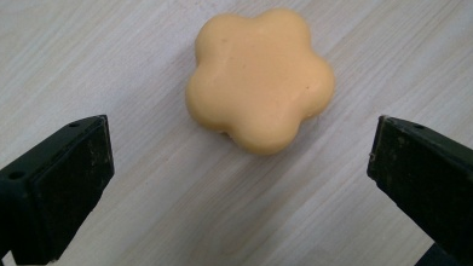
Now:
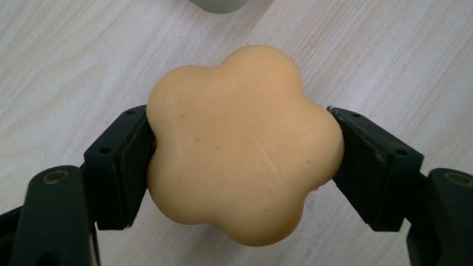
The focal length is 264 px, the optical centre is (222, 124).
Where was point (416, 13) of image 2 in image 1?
out of view
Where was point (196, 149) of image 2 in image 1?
moved
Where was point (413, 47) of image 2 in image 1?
out of view
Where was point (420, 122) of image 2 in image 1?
[442, 20]
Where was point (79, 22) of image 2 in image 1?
out of view
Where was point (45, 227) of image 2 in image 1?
on the gripper
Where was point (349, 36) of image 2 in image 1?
out of view
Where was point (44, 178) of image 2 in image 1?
on the gripper
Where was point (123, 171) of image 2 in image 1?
on the gripper
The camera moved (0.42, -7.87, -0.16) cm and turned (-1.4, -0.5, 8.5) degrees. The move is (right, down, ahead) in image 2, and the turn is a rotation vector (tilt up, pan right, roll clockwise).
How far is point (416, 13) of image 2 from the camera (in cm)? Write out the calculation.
In image 1: out of view, so can't triangulate
Estimated depth ≈ 15.1 cm
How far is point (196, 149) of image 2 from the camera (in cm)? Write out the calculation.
In image 1: it moved, so can't triangulate
Estimated depth ≈ 7.7 cm
